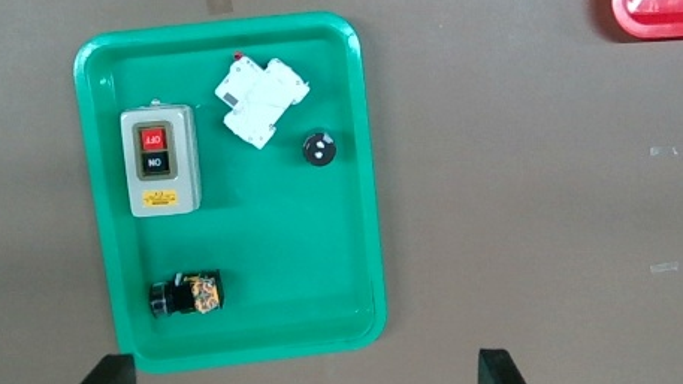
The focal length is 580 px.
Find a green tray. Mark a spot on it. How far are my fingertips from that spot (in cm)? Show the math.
Where the fingertips would meet: pixel (310, 362), depth ≈ 16.4 cm
Green tray: pixel (287, 227), depth ≈ 58.5 cm
Forward = object depth - fingertip depth = 58.5 - 16.4 = 42.1 cm
Right of the fingertips ≈ -5.0 cm
Down from the fingertips ≈ 2.2 cm
Straight-line distance = √(forward² + right² + down²) = √(42.1² + (-5.0)² + 2.2²) = 42.5 cm
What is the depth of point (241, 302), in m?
0.593
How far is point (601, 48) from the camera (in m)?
0.583
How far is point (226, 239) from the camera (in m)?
0.583
